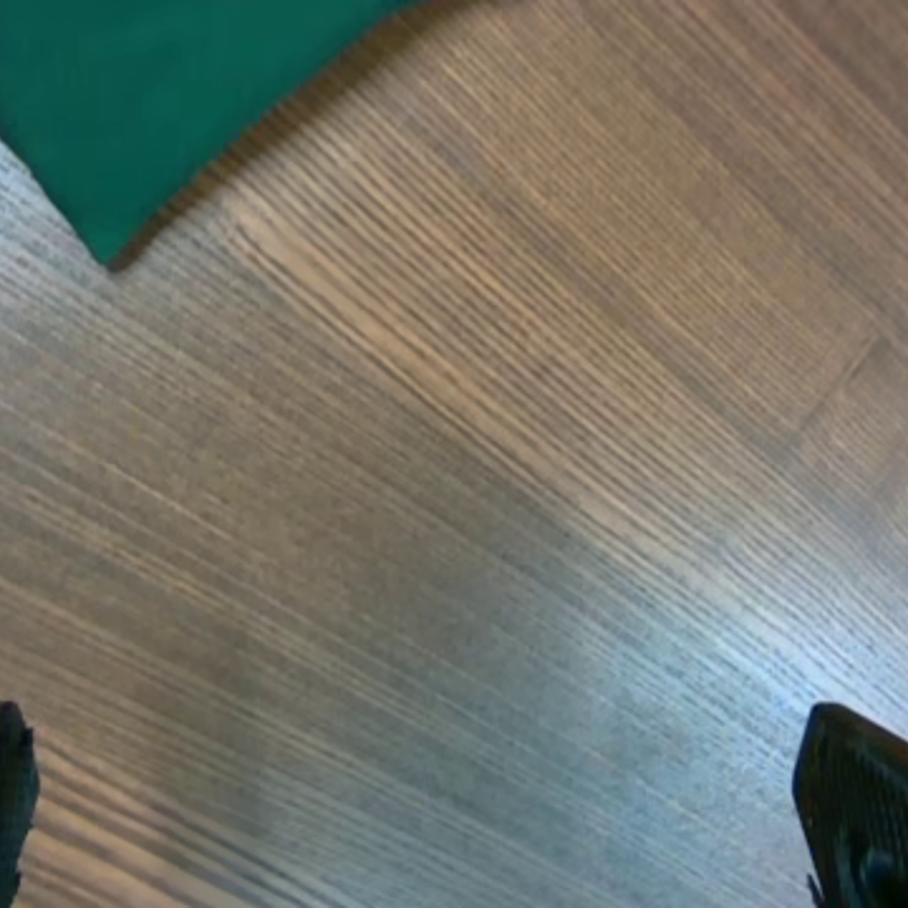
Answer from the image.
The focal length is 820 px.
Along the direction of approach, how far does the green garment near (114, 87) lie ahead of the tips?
10.0 cm
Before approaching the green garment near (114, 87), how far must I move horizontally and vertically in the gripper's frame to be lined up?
left 5.8 cm, up 6.7 cm
